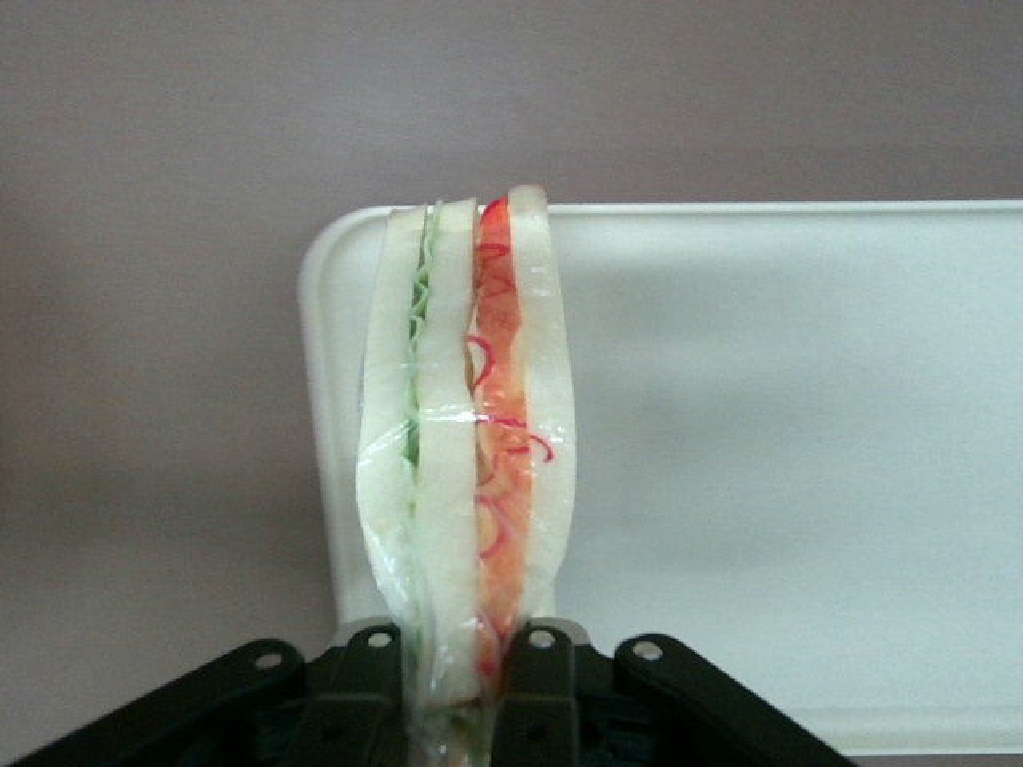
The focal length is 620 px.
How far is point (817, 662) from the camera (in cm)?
30.4
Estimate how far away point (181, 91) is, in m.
0.225
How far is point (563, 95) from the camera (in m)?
0.226
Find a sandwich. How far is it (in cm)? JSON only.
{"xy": [465, 465], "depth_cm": 12.5}
